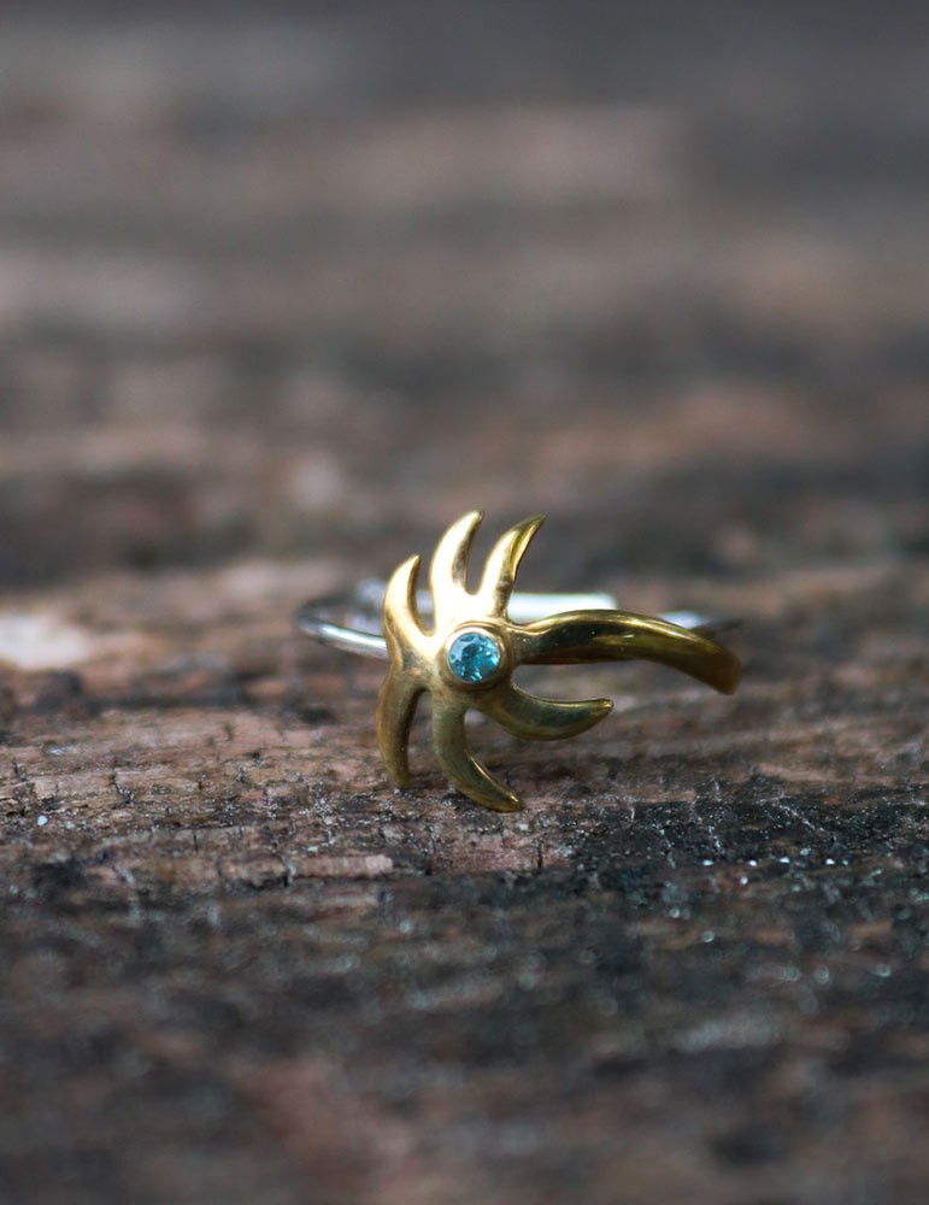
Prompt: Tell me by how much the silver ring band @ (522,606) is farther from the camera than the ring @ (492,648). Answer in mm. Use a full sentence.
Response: Depth-wise, the silver ring band @ (522,606) exceeds the ring @ (492,648) by 22 millimetres.

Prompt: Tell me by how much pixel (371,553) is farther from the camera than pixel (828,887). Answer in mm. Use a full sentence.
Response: Depth-wise, pixel (371,553) exceeds pixel (828,887) by 31 millimetres.

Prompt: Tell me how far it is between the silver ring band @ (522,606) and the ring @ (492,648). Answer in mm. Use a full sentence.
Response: In the real scene, the silver ring band @ (522,606) and the ring @ (492,648) are separated by 22 millimetres, point to point.

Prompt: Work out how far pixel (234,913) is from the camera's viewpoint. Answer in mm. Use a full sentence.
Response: From where the picture was taken, pixel (234,913) is about 71 millimetres away.

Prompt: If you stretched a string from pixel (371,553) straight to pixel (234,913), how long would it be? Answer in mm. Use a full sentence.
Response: Going straight from pixel (371,553) to pixel (234,913) covers 36 millimetres.

